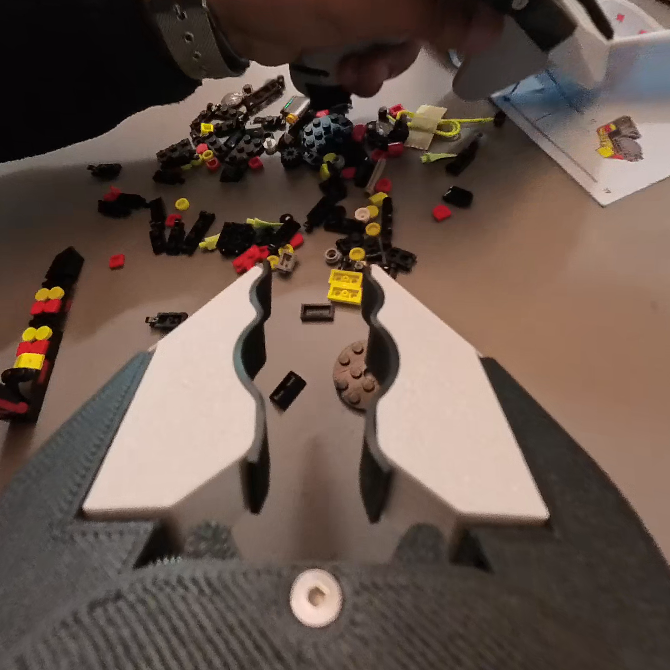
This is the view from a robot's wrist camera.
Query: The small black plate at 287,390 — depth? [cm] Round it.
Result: 19
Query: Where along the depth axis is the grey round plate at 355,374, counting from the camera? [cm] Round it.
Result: 19
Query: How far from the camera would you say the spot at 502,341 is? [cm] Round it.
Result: 19
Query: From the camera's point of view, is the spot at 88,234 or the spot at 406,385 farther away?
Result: spot at 88,234
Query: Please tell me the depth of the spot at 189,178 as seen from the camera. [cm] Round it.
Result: 26
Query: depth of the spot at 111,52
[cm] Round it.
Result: 18
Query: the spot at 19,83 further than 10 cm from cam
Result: Yes.
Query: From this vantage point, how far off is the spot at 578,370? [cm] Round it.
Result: 18
